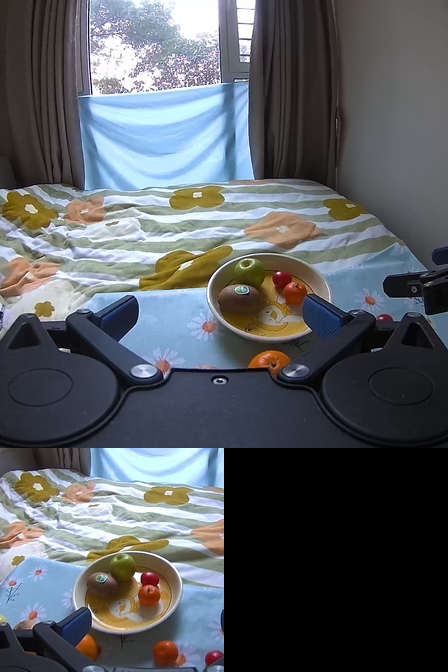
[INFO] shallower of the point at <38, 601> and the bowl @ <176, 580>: the bowl @ <176, 580>
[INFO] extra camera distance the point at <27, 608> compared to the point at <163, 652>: 0.147 m
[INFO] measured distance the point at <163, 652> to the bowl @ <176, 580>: 0.145 m
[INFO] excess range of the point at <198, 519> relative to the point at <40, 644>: 0.833 m
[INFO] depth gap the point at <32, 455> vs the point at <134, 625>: 1.281 m
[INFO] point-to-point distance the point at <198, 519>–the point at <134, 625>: 0.745 m
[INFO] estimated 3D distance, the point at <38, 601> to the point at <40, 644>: 0.371 m
